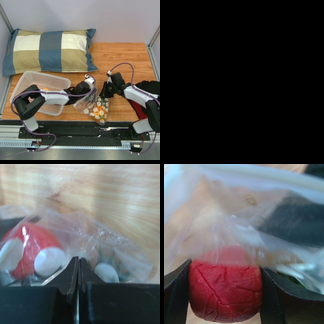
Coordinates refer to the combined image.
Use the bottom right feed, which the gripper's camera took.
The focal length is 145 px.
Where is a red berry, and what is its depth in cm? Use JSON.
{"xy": [225, 292], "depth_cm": 10.0}
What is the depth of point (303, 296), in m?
0.064
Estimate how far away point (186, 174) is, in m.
0.167
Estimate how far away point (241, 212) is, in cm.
18.6
